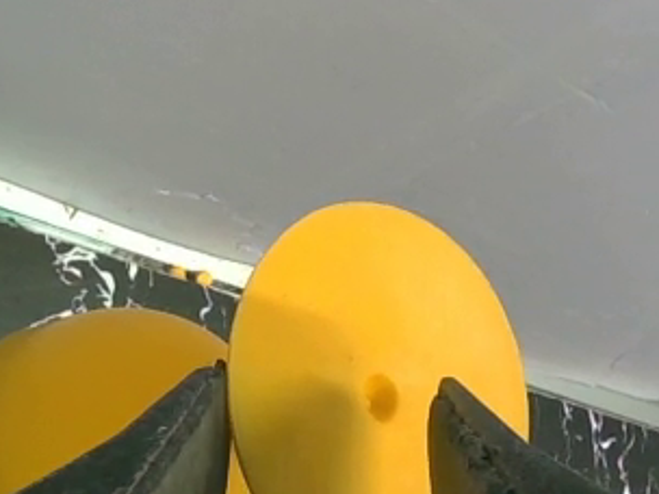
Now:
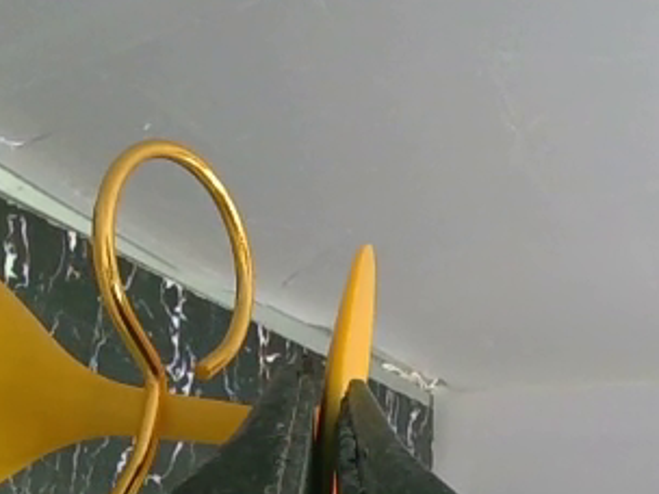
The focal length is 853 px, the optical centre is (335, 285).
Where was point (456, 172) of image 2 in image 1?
out of view
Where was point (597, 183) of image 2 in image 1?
out of view
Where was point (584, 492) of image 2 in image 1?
out of view
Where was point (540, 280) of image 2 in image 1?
out of view
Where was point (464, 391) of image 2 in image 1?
out of view
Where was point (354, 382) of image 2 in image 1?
on the gripper
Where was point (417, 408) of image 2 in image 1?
out of view
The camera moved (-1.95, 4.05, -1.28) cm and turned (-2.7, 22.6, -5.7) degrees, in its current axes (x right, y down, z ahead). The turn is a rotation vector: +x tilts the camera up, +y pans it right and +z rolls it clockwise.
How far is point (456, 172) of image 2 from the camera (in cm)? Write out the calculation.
In image 1: out of view, so can't triangulate
Estimated depth: about 55.7 cm
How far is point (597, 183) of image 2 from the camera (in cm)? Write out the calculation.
In image 1: out of view, so can't triangulate
Estimated depth: about 57.3 cm
